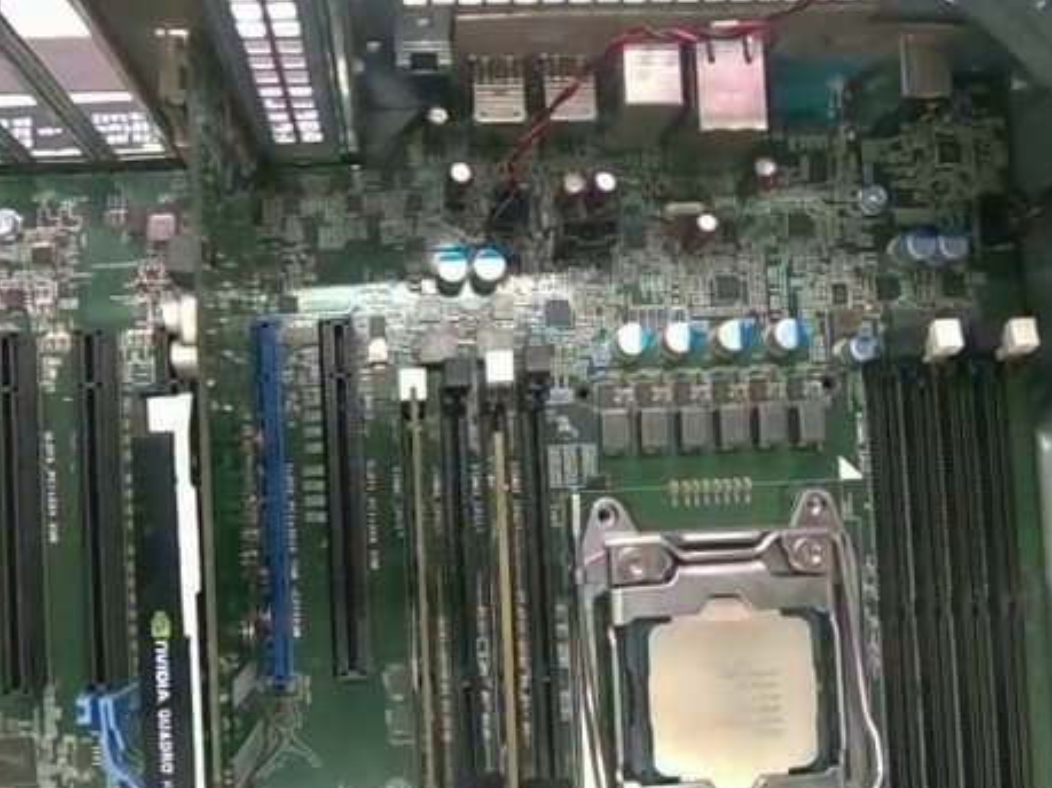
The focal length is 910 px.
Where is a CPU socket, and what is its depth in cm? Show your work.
Pixel: (729, 741)
Edge pixels: (581, 693), (865, 683)
Size in the image = √((865 - 581)² + (693 - 683)²) = 284 px
Physical size ≈ 7.5 cm
Distance from the camera = focal length × physical size / size in the image = 910 × 7.5 / 284 = 24.0 cm
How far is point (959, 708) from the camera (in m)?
0.240
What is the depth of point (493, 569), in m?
0.233
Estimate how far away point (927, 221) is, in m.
0.247
